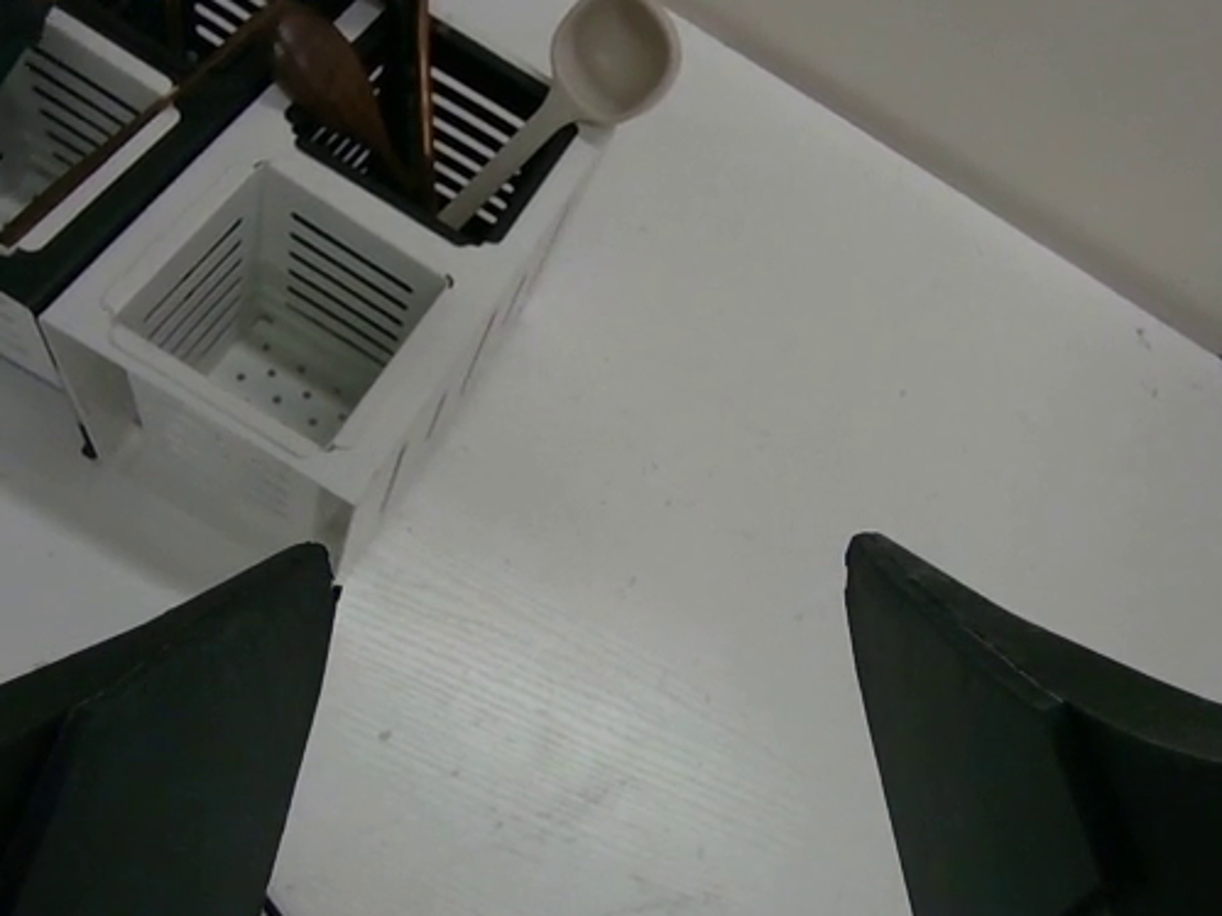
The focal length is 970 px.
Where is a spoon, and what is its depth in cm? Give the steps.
Pixel: (319, 72)
Edge pixels: (318, 121), (365, 75)
Apparent size = sqrt((365 - 318)^2 + (121 - 75)^2) = 66 px
Real size ≈ 2.4 cm
Depth = focal length * real size / apparent size = 970 * 2.4 / 66 = 35.3 cm
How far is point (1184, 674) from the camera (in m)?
0.544
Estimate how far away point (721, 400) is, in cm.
50.4
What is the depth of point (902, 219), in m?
0.601
